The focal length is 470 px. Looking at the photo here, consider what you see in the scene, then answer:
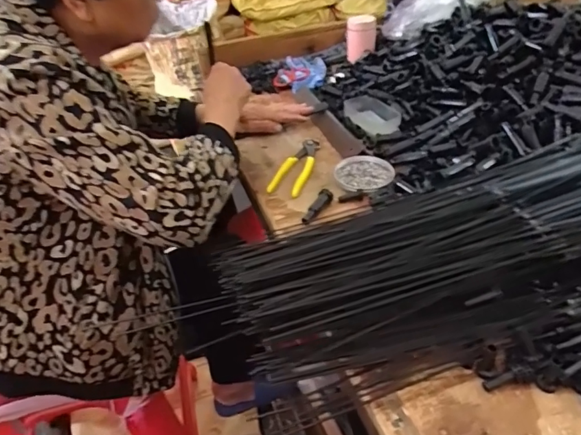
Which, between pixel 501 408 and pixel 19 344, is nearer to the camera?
pixel 501 408

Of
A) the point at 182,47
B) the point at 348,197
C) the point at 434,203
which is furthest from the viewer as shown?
the point at 182,47

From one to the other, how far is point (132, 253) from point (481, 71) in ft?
2.142

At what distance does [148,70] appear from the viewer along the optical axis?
2110mm

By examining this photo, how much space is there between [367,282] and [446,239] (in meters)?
0.124

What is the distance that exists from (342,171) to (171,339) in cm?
39.8

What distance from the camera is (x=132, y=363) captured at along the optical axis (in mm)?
770

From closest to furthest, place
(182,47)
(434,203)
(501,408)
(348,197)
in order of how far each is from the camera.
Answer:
(501,408) → (434,203) → (348,197) → (182,47)

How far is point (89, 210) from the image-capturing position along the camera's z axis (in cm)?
59.0

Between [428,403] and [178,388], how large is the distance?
92.3 cm

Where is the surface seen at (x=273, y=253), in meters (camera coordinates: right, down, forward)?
(-0.025, 0.052, 0.686)

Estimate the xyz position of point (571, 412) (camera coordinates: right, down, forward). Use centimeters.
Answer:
(24.8, 17.2, 43.1)

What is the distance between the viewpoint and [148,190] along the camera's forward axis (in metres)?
0.574

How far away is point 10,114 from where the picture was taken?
534 mm

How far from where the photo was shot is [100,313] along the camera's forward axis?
70.6 cm

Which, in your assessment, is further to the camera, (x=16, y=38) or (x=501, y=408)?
(x=16, y=38)

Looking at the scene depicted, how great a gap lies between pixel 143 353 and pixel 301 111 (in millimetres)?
518

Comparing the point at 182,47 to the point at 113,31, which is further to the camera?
the point at 182,47

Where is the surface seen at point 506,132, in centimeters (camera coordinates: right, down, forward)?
(33.1, -13.2, 72.4)

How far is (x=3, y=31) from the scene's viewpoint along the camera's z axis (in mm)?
546

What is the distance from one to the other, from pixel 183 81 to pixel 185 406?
1268 mm

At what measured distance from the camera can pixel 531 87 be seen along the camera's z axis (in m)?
0.764

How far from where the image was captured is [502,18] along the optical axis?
85.5cm
